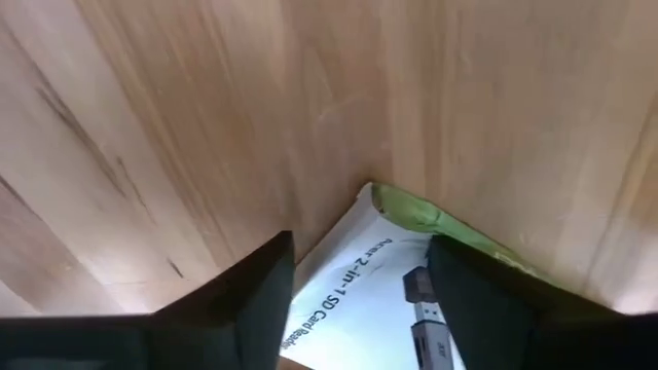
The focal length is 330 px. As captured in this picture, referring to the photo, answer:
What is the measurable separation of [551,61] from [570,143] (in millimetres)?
20

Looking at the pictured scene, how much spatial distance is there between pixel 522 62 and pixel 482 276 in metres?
0.04

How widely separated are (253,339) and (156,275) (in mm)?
63

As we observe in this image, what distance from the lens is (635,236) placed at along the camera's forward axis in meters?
0.09

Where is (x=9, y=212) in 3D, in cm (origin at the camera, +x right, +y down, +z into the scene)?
(-9.5, 0.7, 9.7)

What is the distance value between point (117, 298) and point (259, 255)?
76 millimetres

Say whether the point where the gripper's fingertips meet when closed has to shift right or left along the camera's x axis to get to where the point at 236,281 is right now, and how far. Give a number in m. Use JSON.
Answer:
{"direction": "left", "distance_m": 0.032}

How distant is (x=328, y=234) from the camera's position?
0.10 metres

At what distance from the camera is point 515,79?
0.07 meters

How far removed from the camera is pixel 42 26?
6.4 cm

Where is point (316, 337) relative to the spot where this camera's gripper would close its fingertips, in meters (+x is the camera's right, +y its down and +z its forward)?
(-0.018, 0.042, 0.025)

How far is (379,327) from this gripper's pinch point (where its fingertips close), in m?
0.04

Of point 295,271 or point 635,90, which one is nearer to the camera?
point 635,90

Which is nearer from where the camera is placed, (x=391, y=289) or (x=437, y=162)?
(x=437, y=162)

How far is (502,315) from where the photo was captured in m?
0.07

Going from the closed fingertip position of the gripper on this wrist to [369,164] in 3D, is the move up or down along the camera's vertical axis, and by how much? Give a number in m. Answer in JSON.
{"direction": "up", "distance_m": 0.024}

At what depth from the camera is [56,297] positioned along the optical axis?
12.5cm

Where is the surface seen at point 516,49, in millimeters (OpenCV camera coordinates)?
(34, -26, 62)

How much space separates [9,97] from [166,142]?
0.03m

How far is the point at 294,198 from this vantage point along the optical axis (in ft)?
0.29

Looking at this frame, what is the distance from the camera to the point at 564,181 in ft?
0.26

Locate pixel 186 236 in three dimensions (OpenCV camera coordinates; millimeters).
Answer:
(-44, 15, 99)

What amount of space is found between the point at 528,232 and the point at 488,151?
0.03 m

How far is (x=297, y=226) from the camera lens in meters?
0.09

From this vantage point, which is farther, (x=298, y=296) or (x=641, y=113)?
(x=298, y=296)
